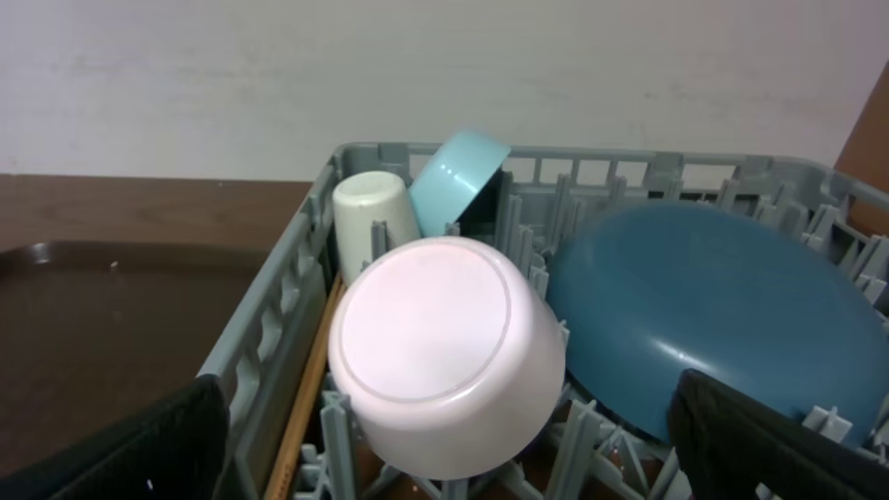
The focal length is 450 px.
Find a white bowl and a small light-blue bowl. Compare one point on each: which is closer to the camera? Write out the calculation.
White bowl: at (446, 354), depth ≈ 18.0 cm
Small light-blue bowl: at (464, 164), depth ≈ 38.1 cm
Comparison: 18.0 < 38.1
Answer: white bowl
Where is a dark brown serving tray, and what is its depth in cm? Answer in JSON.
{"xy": [118, 307], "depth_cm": 37.3}
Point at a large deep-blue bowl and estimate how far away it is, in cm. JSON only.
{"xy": [689, 290], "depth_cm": 26.1}
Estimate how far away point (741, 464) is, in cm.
6.8
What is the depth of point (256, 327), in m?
0.23
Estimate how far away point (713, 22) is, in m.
0.52
